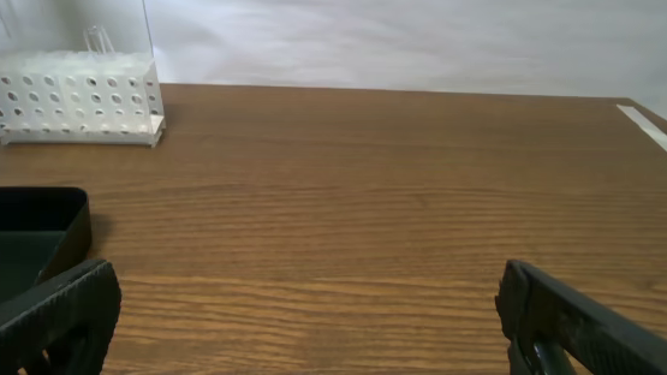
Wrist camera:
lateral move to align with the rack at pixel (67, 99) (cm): left 27.1
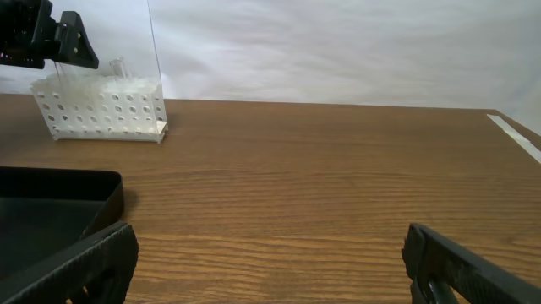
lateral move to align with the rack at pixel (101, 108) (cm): left 26.9
